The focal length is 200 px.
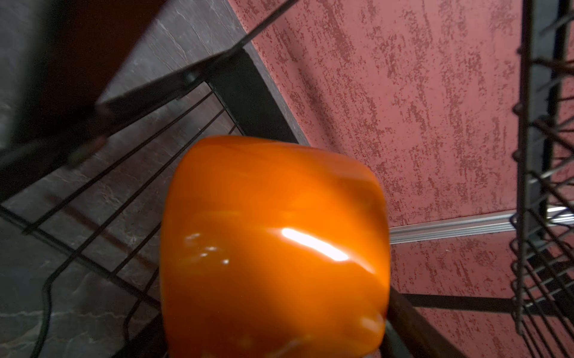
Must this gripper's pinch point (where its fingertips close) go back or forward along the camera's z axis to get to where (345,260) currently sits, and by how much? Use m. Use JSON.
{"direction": "back", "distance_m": 0.033}

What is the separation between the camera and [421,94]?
354 mm

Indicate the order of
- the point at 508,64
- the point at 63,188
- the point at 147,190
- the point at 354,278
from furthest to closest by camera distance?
the point at 508,64, the point at 147,190, the point at 63,188, the point at 354,278

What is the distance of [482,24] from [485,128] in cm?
17.2

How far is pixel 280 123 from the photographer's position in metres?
0.20

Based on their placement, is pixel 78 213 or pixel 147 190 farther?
pixel 147 190

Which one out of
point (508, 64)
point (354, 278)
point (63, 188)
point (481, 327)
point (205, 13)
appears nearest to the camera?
point (354, 278)

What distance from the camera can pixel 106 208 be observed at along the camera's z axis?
0.393 feet

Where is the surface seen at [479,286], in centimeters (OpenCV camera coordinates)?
(43.4, 23.4, 44.5)

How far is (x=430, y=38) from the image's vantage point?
303 millimetres

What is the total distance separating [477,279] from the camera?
0.46 meters

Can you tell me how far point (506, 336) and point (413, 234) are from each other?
9.28 inches

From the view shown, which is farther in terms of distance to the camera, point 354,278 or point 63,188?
point 63,188

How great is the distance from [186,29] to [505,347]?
69.9 cm

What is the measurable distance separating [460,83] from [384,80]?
119mm

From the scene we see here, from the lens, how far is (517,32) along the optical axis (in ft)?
0.92

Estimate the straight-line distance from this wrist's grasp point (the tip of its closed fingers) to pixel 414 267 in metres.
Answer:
0.59

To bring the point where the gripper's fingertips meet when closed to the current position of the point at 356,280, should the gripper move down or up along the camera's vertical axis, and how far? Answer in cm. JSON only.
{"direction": "up", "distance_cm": 2.0}

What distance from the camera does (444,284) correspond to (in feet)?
1.57

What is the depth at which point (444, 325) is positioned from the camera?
43.5 centimetres

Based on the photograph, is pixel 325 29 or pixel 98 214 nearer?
pixel 98 214

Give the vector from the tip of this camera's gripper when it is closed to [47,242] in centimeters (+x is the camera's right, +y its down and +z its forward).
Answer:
(-11.4, -1.9, 0.4)

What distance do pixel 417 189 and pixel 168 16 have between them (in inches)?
22.02

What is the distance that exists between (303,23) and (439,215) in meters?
0.55

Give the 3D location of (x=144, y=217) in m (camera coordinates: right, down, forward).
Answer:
(-0.093, 0.028, 0.136)

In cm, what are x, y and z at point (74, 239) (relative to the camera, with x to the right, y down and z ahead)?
(-11.0, 3.2, 10.6)

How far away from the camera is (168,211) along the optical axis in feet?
0.20
